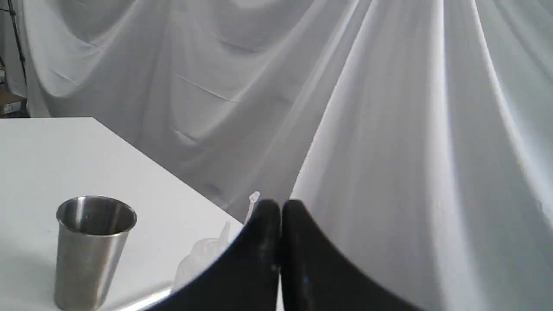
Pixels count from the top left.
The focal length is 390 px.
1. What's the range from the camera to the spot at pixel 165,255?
Approximately 24.8 inches.
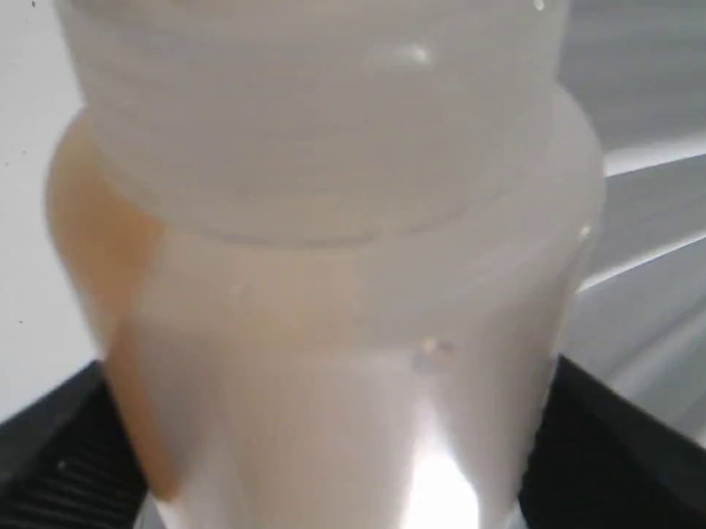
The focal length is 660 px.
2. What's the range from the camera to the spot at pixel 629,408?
Approximately 3.7 inches.
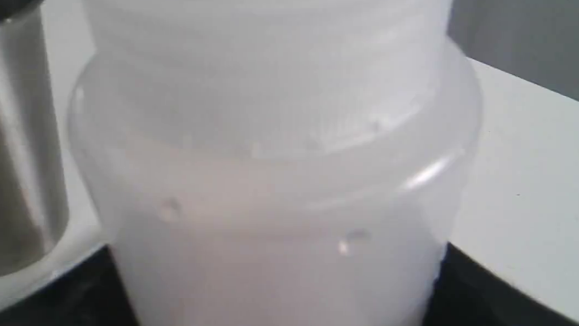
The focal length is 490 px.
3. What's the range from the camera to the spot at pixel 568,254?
Approximately 11.2 inches.
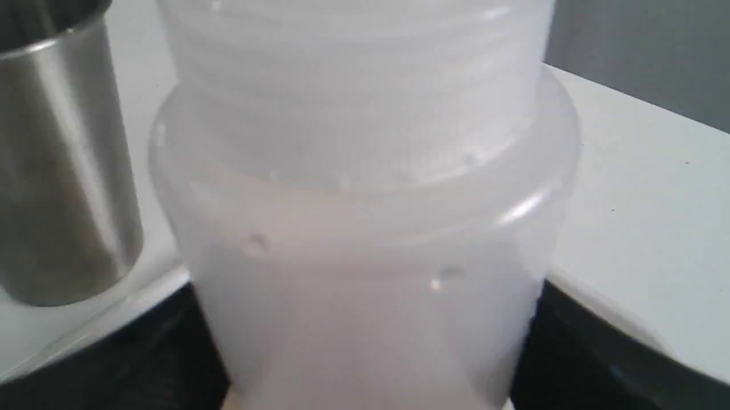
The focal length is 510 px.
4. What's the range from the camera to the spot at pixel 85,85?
Approximately 6.2 inches.
